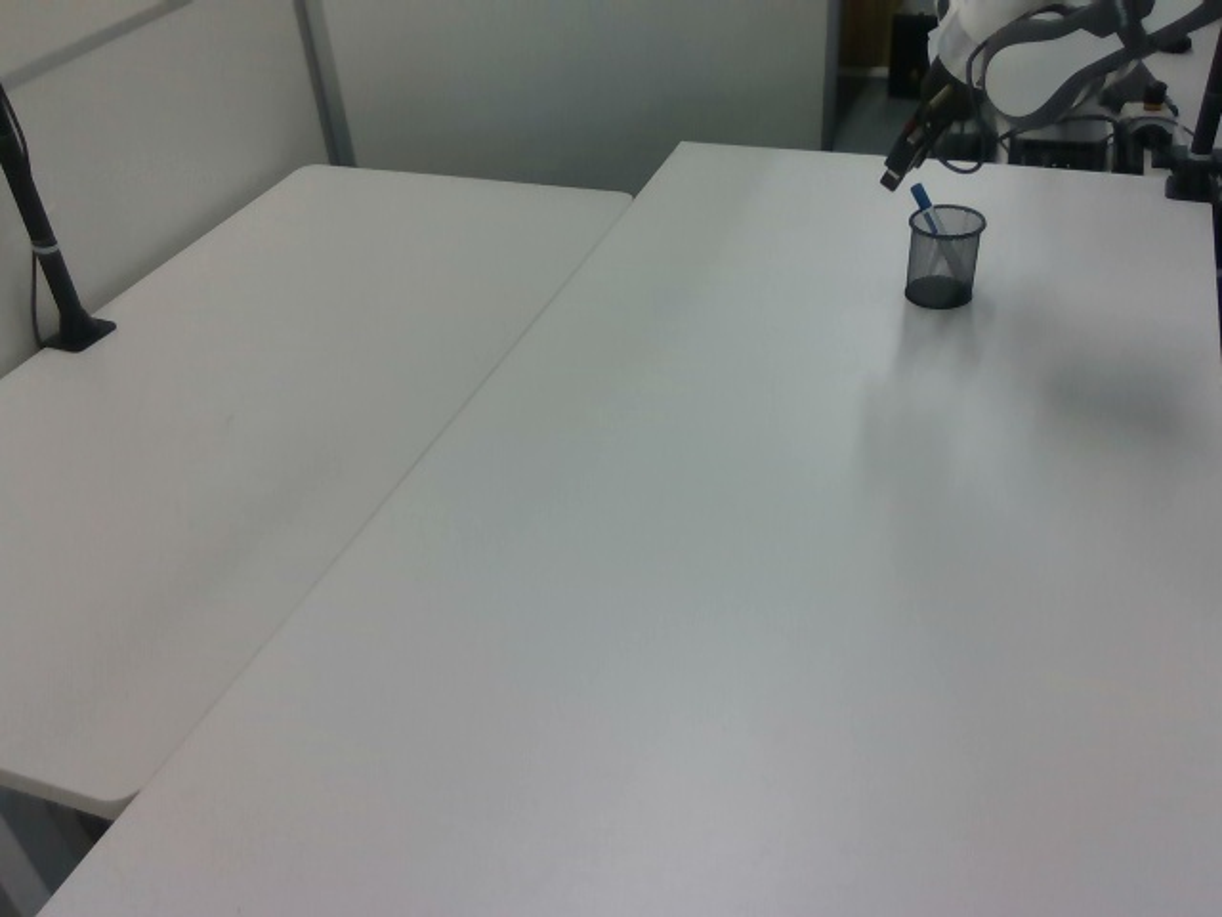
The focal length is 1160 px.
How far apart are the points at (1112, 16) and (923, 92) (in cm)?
29.1
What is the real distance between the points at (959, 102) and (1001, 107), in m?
0.156
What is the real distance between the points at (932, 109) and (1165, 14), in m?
0.322
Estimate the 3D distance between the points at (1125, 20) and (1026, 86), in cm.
10.2
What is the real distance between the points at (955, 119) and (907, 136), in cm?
5.3
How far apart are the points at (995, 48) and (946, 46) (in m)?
0.139
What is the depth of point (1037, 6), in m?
1.140
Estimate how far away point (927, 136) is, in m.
1.310
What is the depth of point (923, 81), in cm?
128.8
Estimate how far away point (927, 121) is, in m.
1.298
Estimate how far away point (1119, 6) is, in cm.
100.4
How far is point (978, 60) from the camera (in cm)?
120.6
